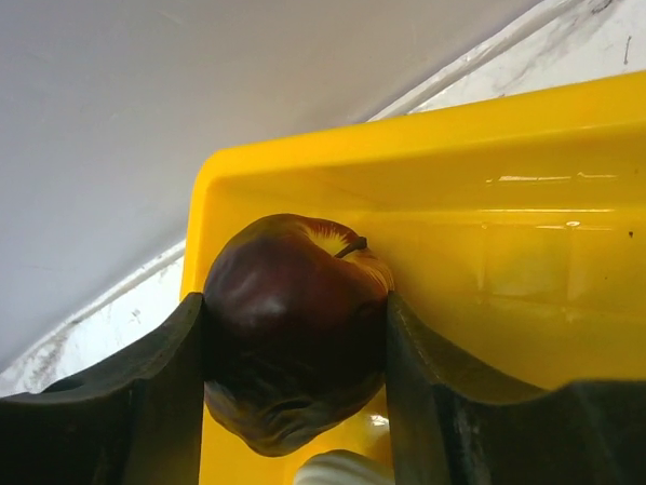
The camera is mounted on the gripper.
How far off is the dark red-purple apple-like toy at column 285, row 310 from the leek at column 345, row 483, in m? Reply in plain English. Straight-line distance, the leek at column 345, row 483 to the dark red-purple apple-like toy at column 285, row 310: 0.068 metres.
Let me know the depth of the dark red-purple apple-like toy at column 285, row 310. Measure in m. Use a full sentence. The z-distance from the camera to the dark red-purple apple-like toy at column 285, row 310 is 0.113 metres.
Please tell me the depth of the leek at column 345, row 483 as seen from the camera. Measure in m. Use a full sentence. The estimated depth of the leek at column 345, row 483 from the camera is 0.137 metres.
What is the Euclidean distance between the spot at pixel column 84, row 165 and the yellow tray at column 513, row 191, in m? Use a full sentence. The straight-line distance between the spot at pixel column 84, row 165 and the yellow tray at column 513, row 191 is 0.194 metres.
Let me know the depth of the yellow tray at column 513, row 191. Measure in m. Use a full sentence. The camera depth at the yellow tray at column 513, row 191 is 0.126 metres.
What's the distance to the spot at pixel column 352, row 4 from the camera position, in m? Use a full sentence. The spot at pixel column 352, row 4 sits 0.148 metres from the camera.
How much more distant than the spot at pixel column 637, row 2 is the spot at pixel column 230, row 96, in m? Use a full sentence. The distance from the camera to the spot at pixel column 230, row 96 exceeds that to the spot at pixel column 637, row 2 by 0.050 metres.
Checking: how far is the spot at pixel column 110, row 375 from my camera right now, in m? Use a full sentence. The spot at pixel column 110, row 375 is at a depth of 0.079 metres.
